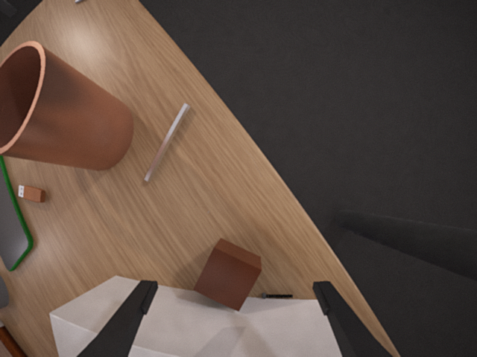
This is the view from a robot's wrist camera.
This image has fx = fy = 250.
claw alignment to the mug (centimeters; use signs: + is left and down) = (9.4, -8.4)
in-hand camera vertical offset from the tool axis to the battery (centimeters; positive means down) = 18.5
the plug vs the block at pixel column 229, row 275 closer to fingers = block
